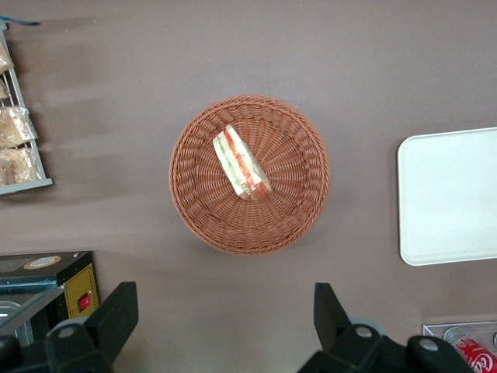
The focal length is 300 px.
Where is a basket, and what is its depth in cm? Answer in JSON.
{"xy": [296, 156], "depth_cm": 58.0}
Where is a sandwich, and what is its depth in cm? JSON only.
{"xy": [241, 165], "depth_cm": 49.1}
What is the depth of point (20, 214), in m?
0.625
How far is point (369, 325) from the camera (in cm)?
10.6
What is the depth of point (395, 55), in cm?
56.0
